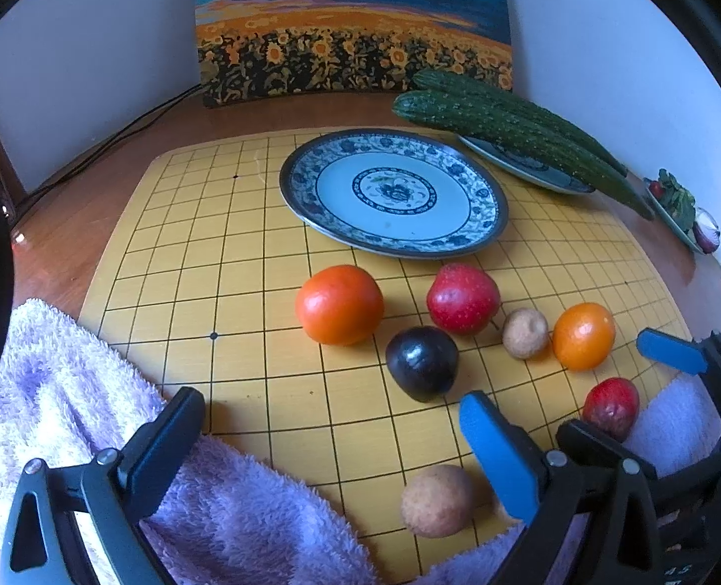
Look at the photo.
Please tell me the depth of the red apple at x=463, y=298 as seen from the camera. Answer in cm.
12 centimetres.
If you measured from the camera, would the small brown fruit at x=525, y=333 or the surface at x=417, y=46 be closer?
The small brown fruit at x=525, y=333.
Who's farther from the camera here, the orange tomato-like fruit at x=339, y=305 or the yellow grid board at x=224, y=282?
The yellow grid board.
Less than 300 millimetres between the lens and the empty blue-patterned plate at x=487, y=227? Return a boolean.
True
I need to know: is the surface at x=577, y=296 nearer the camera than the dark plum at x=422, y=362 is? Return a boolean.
False
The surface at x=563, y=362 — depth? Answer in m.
0.12 metres.
